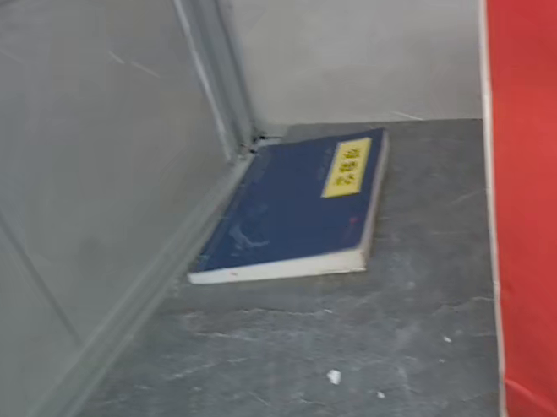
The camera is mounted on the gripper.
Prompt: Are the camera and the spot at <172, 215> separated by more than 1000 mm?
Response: no

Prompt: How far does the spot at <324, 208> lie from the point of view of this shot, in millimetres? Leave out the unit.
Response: 474

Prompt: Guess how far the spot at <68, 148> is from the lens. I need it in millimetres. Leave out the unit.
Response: 514

